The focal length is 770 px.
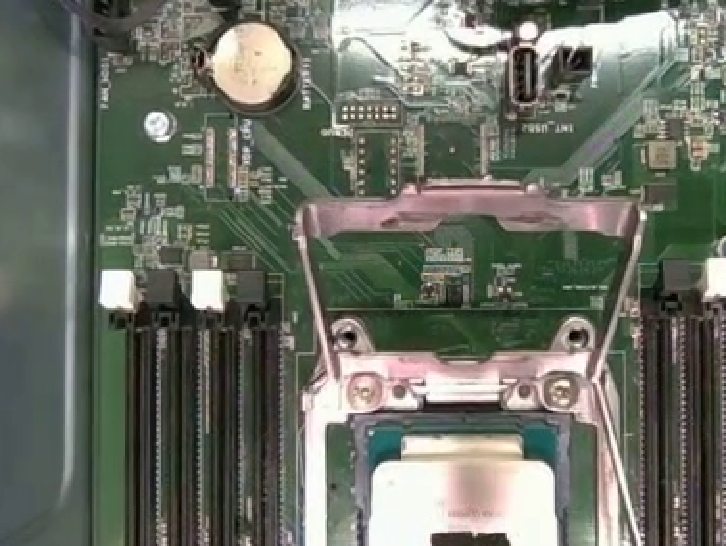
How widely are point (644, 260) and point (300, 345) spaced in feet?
0.282

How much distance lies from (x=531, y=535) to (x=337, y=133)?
10.6 centimetres

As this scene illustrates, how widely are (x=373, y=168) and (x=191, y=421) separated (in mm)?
75

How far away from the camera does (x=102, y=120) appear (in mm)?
193

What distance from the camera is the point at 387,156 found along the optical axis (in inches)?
7.36

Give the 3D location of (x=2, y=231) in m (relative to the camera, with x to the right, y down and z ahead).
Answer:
(-0.072, -0.008, 0.159)

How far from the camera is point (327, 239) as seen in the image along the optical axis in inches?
7.37

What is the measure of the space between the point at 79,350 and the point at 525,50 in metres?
0.127

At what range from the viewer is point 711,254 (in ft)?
0.589

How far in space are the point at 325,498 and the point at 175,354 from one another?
0.163 feet

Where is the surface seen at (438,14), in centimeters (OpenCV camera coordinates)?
(1.9, -6.4, 18.6)

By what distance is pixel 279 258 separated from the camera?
0.620 feet

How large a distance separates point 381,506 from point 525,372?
4.6cm

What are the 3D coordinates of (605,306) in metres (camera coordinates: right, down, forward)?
(0.059, 0.008, 0.181)

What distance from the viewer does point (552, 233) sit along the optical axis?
0.600 feet

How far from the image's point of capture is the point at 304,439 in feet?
0.612

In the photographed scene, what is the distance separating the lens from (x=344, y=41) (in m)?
0.188

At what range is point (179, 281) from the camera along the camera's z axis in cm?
17.9
